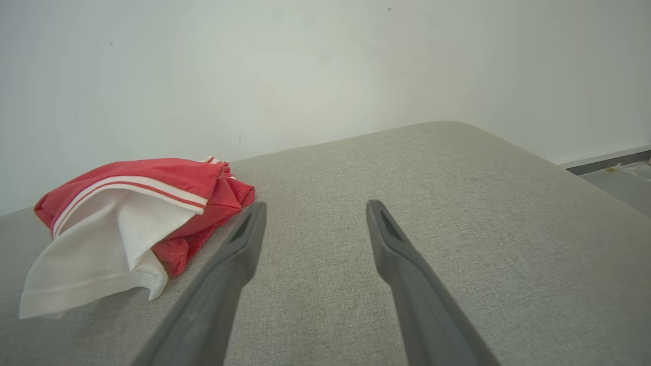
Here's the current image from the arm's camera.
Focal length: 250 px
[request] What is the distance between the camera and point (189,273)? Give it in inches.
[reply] 9.1 in
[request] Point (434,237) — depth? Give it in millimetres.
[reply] 226 mm
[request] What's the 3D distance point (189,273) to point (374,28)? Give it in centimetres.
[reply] 57.4 cm
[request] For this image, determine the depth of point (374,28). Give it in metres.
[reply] 0.521 m
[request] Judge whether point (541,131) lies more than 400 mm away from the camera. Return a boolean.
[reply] true
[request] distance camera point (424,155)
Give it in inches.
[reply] 14.1 in
